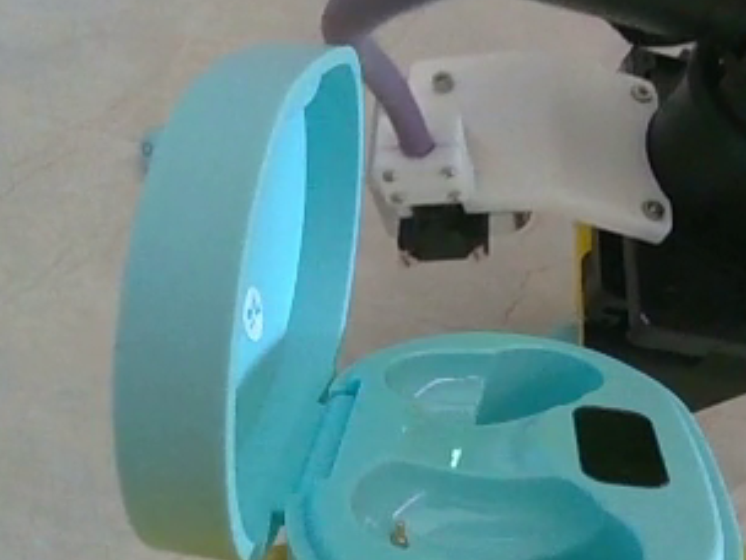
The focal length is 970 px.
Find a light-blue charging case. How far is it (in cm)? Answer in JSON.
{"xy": [504, 509], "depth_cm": 8.6}
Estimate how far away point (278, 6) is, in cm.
41.7
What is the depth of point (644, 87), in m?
0.269
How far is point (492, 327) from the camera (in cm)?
34.4
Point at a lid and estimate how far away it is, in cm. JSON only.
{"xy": [236, 286], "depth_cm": 6.4}
